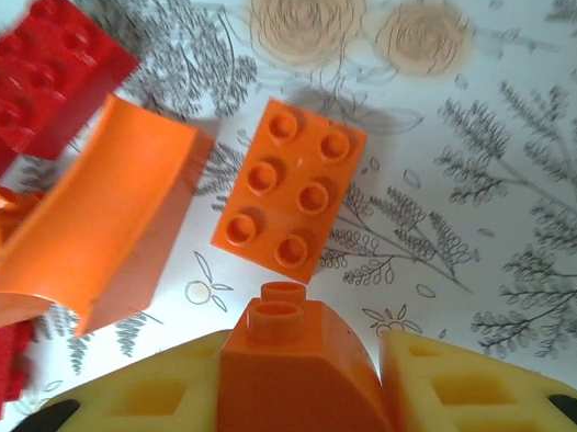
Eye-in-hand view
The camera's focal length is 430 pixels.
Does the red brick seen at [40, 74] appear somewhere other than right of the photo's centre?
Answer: yes
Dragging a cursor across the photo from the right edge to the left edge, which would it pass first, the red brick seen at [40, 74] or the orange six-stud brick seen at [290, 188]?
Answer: the orange six-stud brick
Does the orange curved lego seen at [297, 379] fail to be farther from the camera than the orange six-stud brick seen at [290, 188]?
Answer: yes
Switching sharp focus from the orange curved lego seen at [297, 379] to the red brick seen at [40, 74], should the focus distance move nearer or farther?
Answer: farther
